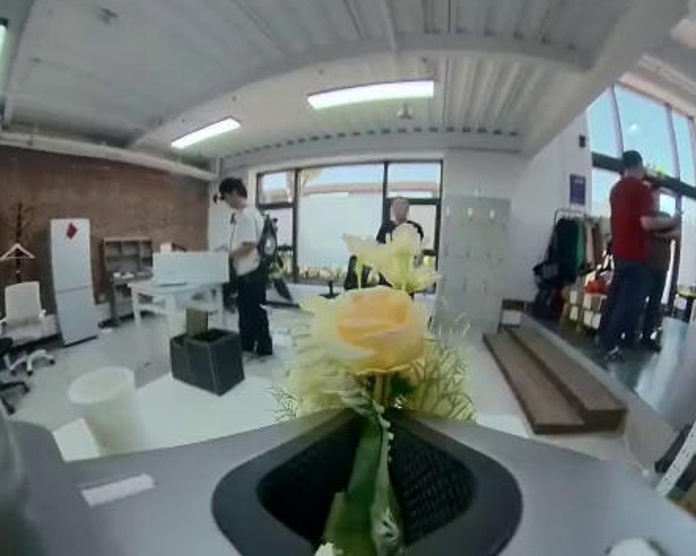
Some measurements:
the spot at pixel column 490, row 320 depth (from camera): 2.72 metres.
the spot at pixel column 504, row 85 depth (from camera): 1.78 metres.
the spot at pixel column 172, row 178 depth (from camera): 3.71 metres.
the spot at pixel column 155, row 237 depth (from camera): 3.57 metres.
